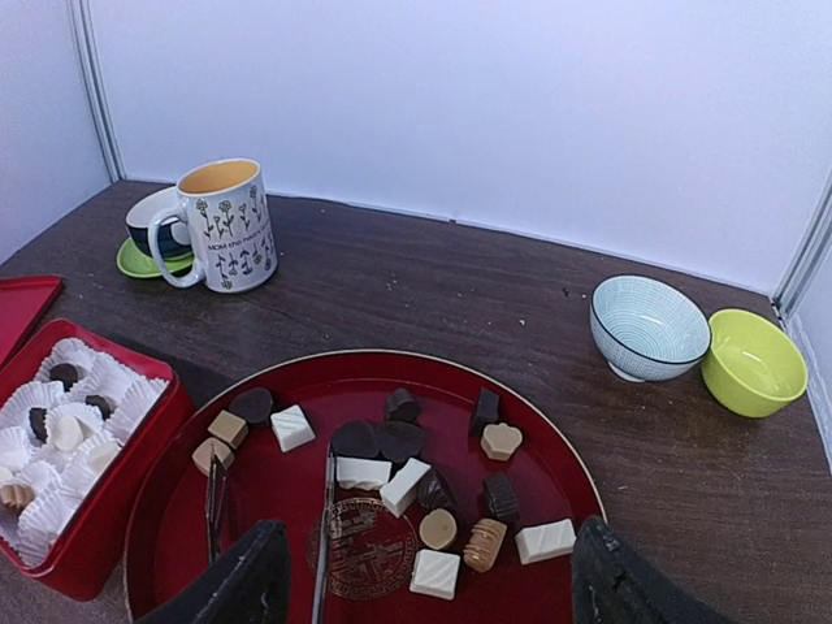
1. After giving the photo a quarter turn to the left, is the gripper below or above the patterned mug?
above
2. For someone behind the camera facing the same way, is the patterned mug on their right-hand side?
no
